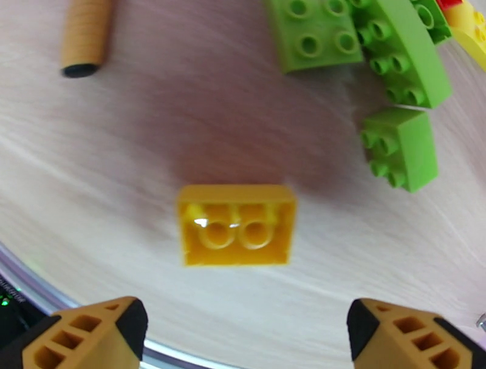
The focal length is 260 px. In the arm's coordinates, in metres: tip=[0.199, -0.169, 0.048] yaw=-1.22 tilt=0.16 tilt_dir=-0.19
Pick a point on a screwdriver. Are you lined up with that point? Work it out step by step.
Screwdriver: pixel (85, 36)
Spot straight below the gripper: (241, 254)
Error right in the image ≈ -0.066 m
Error up in the image ≈ 0.109 m
Image right, in the arm's axes = (cos(yaw), sin(yaw)) = (cos(-1.22), sin(-1.22)) = (0.344, -0.939)
Image up, in the arm's axes = (-sin(yaw), cos(yaw)) = (0.939, 0.344)
Move = error right · image right + error up · image up = -0.066 · (0.344, -0.939) + 0.109 · (0.939, 0.344) = (0.080, 0.099) m
Goal = tip + move = (0.199, -0.169) + (0.080, 0.099) = (0.279, -0.070) m
Length of the move = √(0.080² + 0.099²) = 0.127 m
Lined up (within 0.02 m)? 0.127 ≥ 0.02, so no
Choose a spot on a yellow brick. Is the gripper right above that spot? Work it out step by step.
Yellow brick: pixel (237, 226)
Spot straight below the gripper: (241, 254)
Error right in the image ≈ -0.003 m
Error up in the image ≈ 0.027 m
Image right, in the arm's axes = (cos(yaw), sin(yaw)) = (cos(-1.22), sin(-1.22)) = (0.344, -0.939)
Image up, in the arm's axes = (-sin(yaw), cos(yaw)) = (0.939, 0.344)
Move = error right · image right + error up · image up = -0.003 · (0.344, -0.939) + 0.027 · (0.939, 0.344) = (0.024, 0.012) m
Goal = tip + move = (0.199, -0.169) + (0.024, 0.012) = (0.223, -0.157) m
Length of the move = √(0.024² + 0.012²) = 0.027 m
Lined up (within 0.02 m)? 0.027 ≥ 0.02, so no
